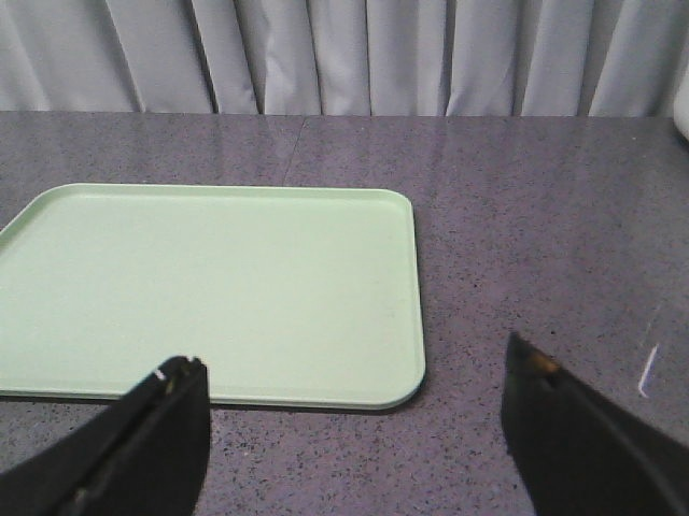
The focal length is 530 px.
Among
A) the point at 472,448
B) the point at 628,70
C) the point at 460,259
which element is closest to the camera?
the point at 472,448

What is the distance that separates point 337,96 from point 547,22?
0.278 m

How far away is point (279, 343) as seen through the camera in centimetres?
38.4

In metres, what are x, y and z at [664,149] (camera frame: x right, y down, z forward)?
(0.383, -0.113, 0.633)

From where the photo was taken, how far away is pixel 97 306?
1.372 ft

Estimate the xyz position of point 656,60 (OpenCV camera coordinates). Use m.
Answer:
(0.395, -0.232, 0.670)

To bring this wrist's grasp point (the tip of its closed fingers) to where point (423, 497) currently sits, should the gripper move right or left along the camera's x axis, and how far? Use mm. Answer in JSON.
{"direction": "right", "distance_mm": 42}

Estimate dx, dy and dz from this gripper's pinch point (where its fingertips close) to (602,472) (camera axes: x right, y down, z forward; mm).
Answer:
(34, 0, -41)

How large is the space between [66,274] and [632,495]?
1.542 feet

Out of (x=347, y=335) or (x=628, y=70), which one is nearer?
(x=347, y=335)

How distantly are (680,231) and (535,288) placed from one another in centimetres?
17.4

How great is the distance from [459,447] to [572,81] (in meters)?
0.558

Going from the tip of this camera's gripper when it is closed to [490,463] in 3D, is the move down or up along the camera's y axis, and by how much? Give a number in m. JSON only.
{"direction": "down", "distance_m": 0.094}

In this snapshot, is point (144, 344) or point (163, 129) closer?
point (144, 344)

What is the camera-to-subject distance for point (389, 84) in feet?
2.360

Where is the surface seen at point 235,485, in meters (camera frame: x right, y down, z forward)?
(-0.060, 0.136, 0.302)

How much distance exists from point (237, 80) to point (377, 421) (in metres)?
0.545

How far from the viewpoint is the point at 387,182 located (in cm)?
58.3

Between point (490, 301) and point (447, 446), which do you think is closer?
point (447, 446)

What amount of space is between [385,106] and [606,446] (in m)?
0.699

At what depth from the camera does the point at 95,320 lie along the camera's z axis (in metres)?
0.406

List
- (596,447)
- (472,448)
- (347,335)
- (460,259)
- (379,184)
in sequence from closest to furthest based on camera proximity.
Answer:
(596,447) → (472,448) → (347,335) → (460,259) → (379,184)

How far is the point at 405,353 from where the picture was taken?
14.73 inches

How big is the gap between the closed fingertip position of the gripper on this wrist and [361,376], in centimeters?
24.9

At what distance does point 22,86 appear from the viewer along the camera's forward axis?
30.05 inches

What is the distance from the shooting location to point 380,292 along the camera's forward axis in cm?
42.7

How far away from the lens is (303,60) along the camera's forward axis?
2.329 feet
